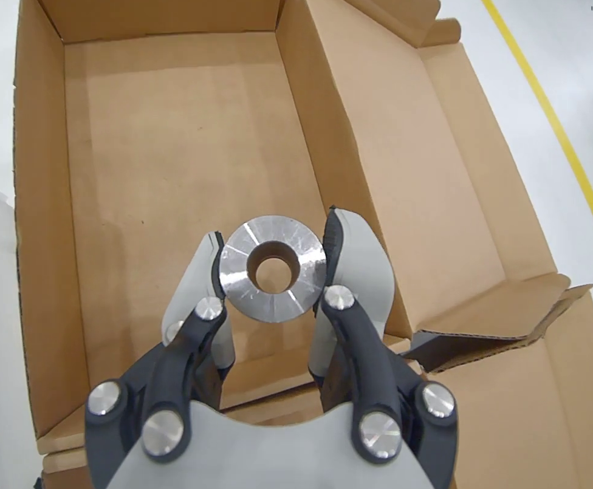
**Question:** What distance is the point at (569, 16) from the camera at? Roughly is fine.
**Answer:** about 168 cm

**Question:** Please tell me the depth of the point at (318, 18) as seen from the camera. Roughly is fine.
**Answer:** about 23 cm

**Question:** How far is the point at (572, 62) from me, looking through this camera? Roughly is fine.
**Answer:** about 154 cm

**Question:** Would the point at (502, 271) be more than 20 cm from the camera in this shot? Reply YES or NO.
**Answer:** YES

